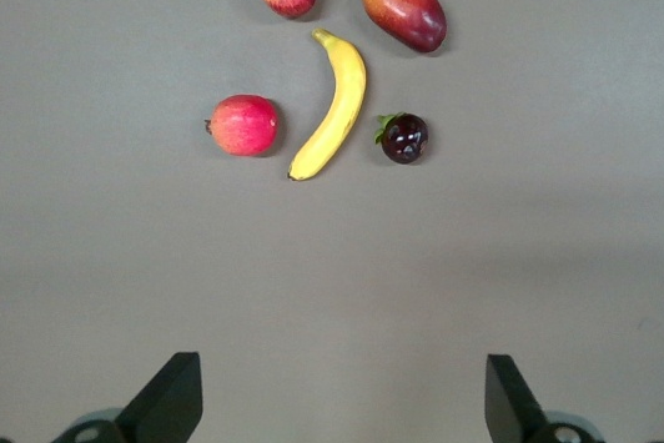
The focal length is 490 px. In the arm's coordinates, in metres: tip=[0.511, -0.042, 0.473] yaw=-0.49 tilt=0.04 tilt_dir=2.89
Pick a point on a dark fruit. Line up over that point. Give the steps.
Dark fruit: pixel (401, 135)
Spot straight below the gripper: (381, 207)
Gap right in the picture ≈ 0.026 m
Gap up in the picture ≈ 0.093 m
Picture right, in the arm's axes = (cos(yaw), sin(yaw)) = (cos(-0.49), sin(-0.49)) = (0.882, -0.471)
Picture up, in the arm's axes = (-sin(yaw), cos(yaw)) = (0.471, 0.882)
Move = gap right · picture right + gap up · picture up = 0.026 · (0.882, -0.471) + 0.093 · (0.471, 0.882) = (0.067, 0.070) m
Goal = tip + move = (0.511, -0.042) + (0.067, 0.070) = (0.578, 0.028) m
Distance to move = √(0.067² + 0.070²) = 0.097 m
Already lined up (within 0.02 m)? 0.097 ≥ 0.02, so no
